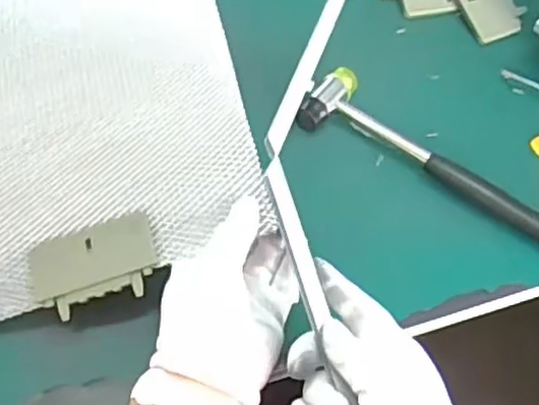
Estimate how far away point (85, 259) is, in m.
0.472
